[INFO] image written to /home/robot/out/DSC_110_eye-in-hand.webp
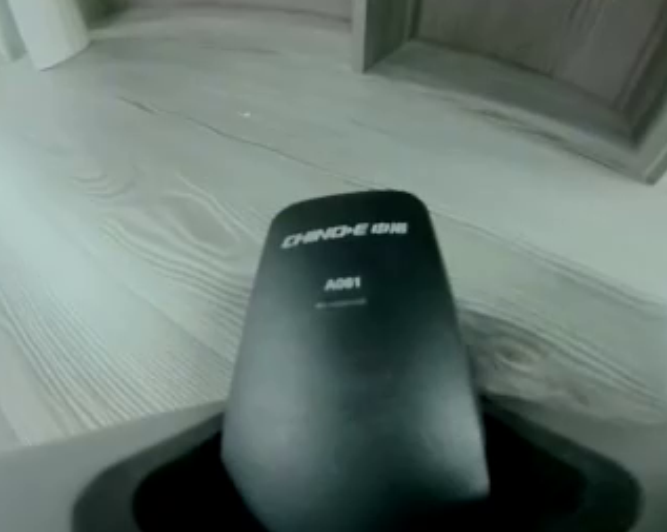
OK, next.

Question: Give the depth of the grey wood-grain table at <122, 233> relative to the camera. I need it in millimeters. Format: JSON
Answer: {"result_mm": 162}

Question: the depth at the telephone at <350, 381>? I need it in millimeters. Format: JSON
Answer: {"result_mm": 92}

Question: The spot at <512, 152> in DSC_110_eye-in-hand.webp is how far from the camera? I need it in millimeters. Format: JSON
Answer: {"result_mm": 184}

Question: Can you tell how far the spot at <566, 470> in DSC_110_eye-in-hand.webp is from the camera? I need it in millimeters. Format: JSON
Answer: {"result_mm": 61}

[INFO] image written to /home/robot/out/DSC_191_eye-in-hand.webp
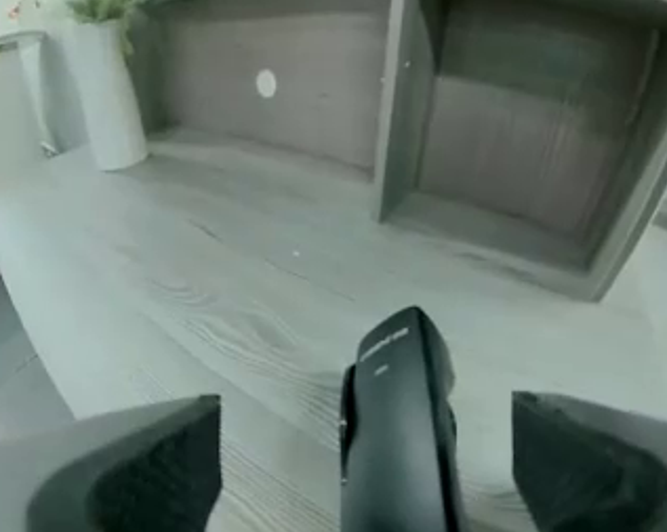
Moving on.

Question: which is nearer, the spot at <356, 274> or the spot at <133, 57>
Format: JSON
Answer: {"result": "spot at <356, 274>"}

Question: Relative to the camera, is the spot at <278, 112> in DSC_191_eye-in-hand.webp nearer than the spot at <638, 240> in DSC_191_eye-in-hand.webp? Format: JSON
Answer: {"result": false}

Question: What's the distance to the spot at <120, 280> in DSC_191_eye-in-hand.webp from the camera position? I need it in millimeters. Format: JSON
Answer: {"result_mm": 283}

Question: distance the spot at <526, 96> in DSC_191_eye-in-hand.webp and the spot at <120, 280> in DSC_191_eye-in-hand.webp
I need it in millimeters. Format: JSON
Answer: {"result_mm": 483}

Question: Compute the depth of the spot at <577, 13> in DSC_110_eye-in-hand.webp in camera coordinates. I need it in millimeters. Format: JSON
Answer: {"result_mm": 193}

